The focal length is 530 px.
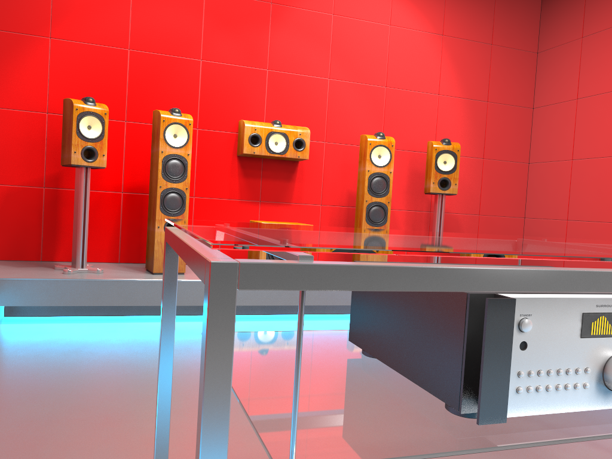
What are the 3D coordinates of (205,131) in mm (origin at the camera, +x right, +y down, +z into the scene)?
(-737, -719, 3901)

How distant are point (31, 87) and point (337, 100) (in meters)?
2.19

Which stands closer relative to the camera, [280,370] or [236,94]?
[280,370]

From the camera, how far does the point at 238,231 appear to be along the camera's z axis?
669 mm

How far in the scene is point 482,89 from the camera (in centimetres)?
465

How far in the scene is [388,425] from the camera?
612mm

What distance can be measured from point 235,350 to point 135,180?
3.13 m

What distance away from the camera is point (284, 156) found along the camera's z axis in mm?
3865

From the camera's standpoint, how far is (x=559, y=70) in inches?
180

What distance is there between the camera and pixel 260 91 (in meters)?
4.02

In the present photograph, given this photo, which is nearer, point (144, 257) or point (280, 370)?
point (280, 370)

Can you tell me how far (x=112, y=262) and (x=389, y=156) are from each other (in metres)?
2.11

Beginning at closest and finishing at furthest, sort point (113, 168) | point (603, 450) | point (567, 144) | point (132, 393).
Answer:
point (603, 450)
point (132, 393)
point (113, 168)
point (567, 144)

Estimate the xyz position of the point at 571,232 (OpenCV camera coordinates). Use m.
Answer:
(2.18, 0.02, 4.36)

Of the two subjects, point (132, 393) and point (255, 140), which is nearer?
point (132, 393)

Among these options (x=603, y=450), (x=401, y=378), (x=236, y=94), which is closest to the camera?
(x=401, y=378)

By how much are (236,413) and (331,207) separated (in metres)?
2.59

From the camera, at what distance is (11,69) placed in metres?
3.47

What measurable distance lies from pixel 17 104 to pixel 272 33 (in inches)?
73.0

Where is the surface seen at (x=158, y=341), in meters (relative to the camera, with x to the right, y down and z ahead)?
(-0.75, 0.57, 2.69)

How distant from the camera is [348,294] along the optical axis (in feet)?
11.4

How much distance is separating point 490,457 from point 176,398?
1.09 m

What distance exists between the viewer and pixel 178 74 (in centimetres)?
381
